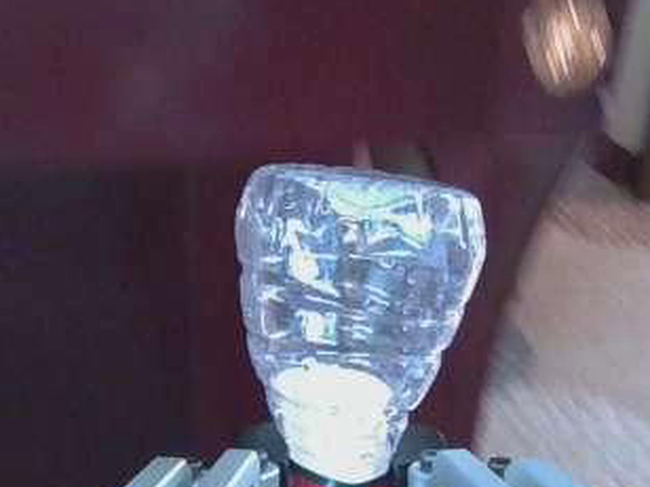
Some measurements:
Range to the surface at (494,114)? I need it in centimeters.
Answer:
Approximately 42 cm.
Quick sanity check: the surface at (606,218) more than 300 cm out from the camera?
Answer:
No
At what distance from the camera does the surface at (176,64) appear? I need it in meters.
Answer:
The camera is 0.37 m from the surface at (176,64).
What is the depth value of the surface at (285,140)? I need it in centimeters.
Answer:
Somewhere near 40 cm.
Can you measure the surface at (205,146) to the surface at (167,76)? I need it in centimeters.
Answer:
roughly 4 cm
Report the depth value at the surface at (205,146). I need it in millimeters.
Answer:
The camera is 387 mm from the surface at (205,146).
